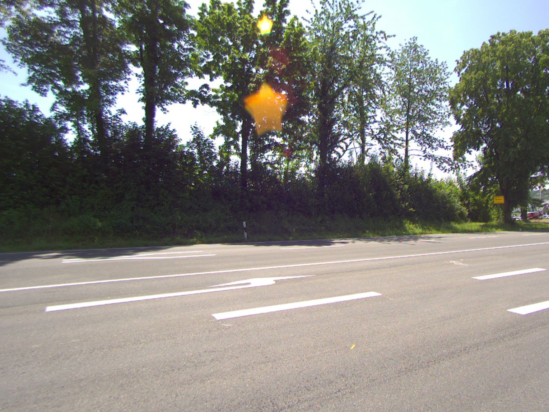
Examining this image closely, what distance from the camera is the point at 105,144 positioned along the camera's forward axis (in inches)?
742

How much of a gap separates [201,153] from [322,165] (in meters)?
9.36

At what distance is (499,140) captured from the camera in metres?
31.0

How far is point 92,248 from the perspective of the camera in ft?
41.5

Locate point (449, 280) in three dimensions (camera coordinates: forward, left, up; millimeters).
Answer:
(7188, -3653, -1498)

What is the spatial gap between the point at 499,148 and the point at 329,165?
17135mm

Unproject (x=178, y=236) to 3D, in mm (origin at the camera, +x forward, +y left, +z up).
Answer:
(15619, 4155, -1266)

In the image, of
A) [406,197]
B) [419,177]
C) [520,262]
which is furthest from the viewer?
[419,177]

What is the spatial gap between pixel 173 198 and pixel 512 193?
32285 millimetres

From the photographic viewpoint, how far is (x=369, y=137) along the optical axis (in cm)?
2813

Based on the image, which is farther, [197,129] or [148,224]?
[197,129]

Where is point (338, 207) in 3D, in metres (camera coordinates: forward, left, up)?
(25.34, -4.67, -0.12)

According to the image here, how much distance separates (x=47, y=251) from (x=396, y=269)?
402 inches

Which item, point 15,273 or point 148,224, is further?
point 148,224

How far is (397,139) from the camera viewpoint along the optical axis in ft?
86.3

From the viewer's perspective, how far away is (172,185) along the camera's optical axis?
19.6 meters

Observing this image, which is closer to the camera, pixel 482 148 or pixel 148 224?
pixel 148 224

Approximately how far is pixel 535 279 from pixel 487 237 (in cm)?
1045

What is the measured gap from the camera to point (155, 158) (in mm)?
19229

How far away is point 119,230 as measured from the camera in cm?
1675

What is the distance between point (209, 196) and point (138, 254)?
10.6m

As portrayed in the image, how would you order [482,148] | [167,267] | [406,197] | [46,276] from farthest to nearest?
[482,148]
[406,197]
[167,267]
[46,276]

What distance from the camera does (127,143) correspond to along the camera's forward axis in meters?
18.4
